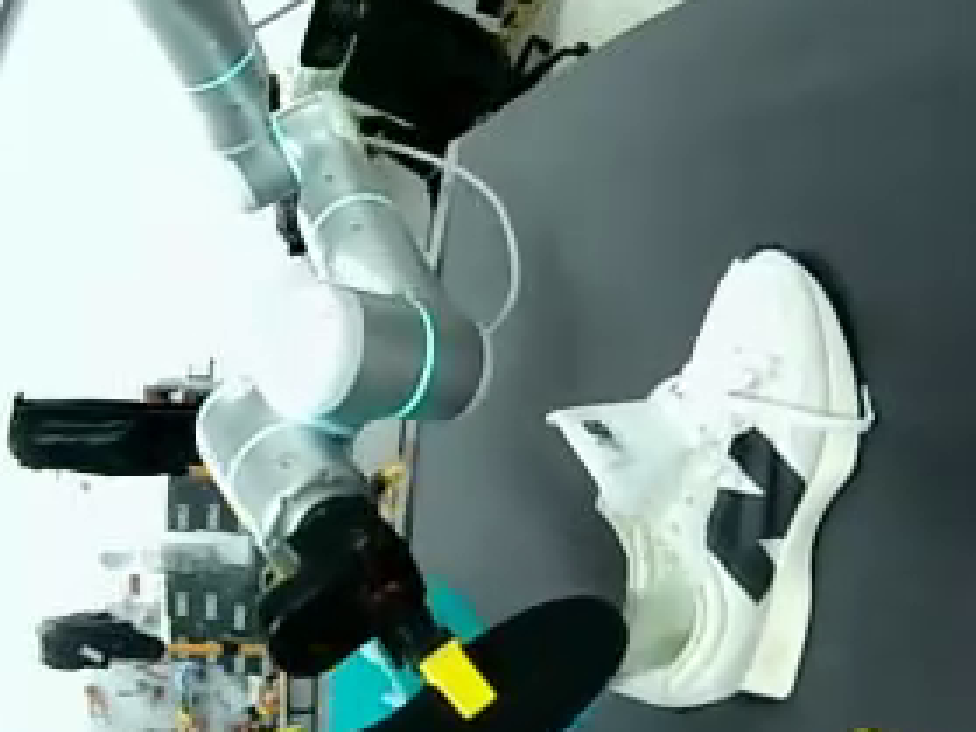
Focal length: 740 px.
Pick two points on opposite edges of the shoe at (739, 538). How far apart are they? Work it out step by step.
True size: about 22.6 cm
Edge pixels: (695, 349), (777, 697)
Size in the image = sqrt((777 - 695)^2 + (697 - 349)^2) = 358 px
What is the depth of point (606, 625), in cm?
41.4
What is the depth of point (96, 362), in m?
2.787
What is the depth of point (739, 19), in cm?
52.6
